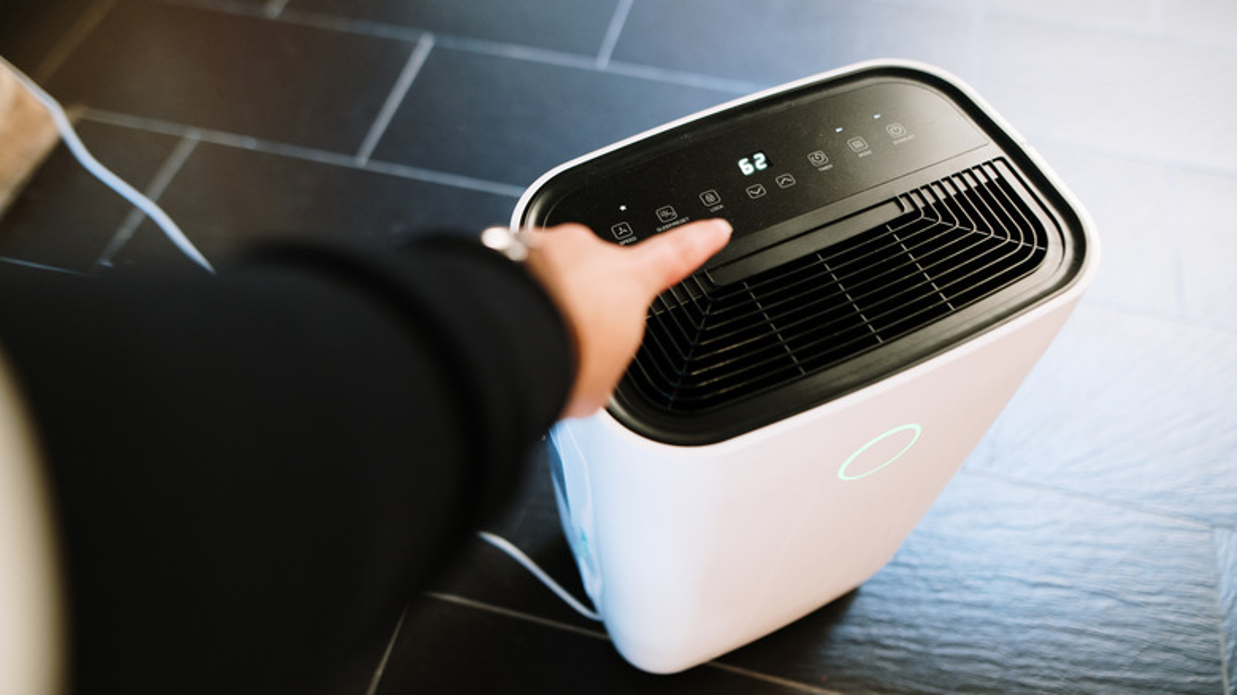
Q: Roughly how far is the glowing indicator ring at (876, 441) from the black control panel at (765, 162) in the actual scene, in m? Answer in a sentence.
A: The distance of the glowing indicator ring at (876, 441) from the black control panel at (765, 162) is about 0.196m.
Q: how far between the dehumidifier at (803, 343) and the white plastic casing at (781, 491)
Use m. Answer in a sentence.
A: The direct distance between the dehumidifier at (803, 343) and the white plastic casing at (781, 491) works out to 0.106m.
Q: I wonder if the glowing indicator ring is further away from the camera than the spot at pixel (24, 535). Return a boolean.
A: true
Q: Where along the depth axis is the dehumidifier, counting from the camera, in m? Answer in a sentence.
A: The dehumidifier sits 0.755m from the camera.
Q: Find the distance between the black control panel and the camera. Use m. Answer in a sentence.
A: The camera sees the black control panel at a depth of 0.825m.
